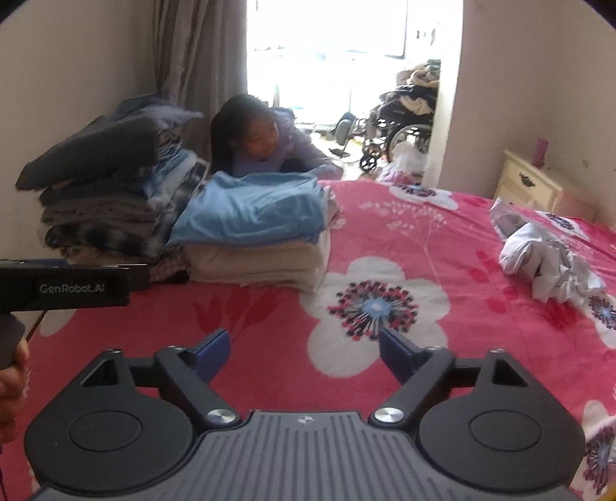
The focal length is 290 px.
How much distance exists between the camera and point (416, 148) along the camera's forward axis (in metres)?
1.75

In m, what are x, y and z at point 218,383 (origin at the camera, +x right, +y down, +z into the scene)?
(-0.105, 0.139, 0.308)

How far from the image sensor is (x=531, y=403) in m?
0.05

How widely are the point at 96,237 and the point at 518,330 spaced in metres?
0.69

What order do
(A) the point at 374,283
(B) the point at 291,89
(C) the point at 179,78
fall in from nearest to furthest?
(A) the point at 374,283 → (C) the point at 179,78 → (B) the point at 291,89

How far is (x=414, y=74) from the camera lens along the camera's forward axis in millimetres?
1561

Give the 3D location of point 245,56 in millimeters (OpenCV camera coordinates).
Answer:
(-324, -1082, 1181)

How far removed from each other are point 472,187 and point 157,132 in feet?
5.81

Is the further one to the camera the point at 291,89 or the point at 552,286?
the point at 291,89

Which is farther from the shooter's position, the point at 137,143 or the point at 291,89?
the point at 291,89

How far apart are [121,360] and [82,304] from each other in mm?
51

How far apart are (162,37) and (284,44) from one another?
180.6cm

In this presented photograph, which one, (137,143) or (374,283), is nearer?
(137,143)

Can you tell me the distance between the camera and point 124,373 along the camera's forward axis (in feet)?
0.22

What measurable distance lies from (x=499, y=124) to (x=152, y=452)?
1.90m

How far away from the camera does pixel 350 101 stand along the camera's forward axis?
2684 mm

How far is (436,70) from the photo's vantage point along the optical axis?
4.766 ft

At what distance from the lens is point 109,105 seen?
107.0 centimetres

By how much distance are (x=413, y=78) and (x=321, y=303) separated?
189.3cm

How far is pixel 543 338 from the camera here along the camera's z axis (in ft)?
1.18

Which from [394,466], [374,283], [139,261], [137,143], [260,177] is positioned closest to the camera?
[394,466]

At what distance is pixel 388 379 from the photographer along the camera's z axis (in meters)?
0.32

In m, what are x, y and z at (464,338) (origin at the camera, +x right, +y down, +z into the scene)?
(0.229, 0.107, 0.368)
